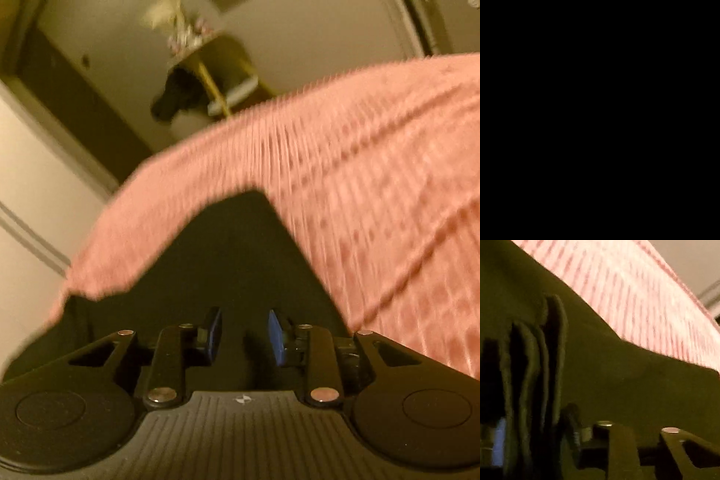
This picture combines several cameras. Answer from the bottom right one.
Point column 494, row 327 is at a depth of 7.1in.
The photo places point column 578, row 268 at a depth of 12.0in.
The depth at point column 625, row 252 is 16.8in.
